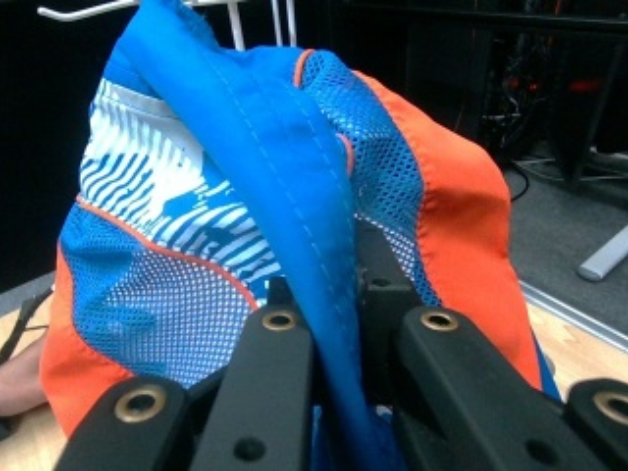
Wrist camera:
Which is the closer of the two, the surface at (521, 71) or the surface at (468, 61)?
surface at (468, 61)

Which is the closer of the two, the surface at (36, 267) or the surface at (534, 136)?
surface at (36, 267)

Which is the closer of the two, the surface at (524, 44) or the surface at (471, 50)?
surface at (471, 50)

Does the surface at (409, 55) sit beyond the 2.4 metres mark from the camera? (Y/N)
N.

I'm wondering how far the surface at (521, 71) is from the surface at (409, 55). I need it in m. No need to be exact.
0.6

